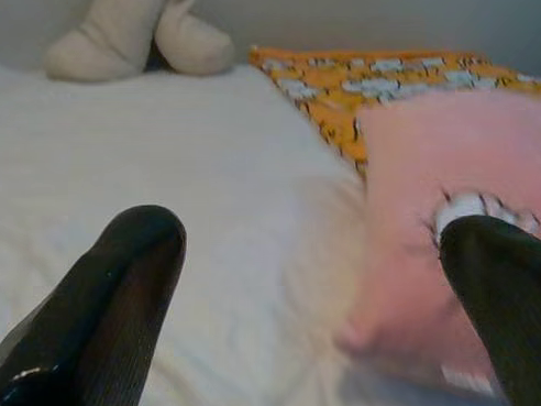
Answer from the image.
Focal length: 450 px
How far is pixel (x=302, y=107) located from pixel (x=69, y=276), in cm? Around 86.1 centimeters.
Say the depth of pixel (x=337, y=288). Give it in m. Close to 0.443 meters.
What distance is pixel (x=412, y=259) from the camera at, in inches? Pixel (x=412, y=259) sits about 12.5 inches away.
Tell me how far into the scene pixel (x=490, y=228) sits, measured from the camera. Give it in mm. Approximately 90 millimeters.
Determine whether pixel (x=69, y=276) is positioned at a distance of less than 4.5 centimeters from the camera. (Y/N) N.
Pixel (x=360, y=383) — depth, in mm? I'd estimate 348 millimeters.
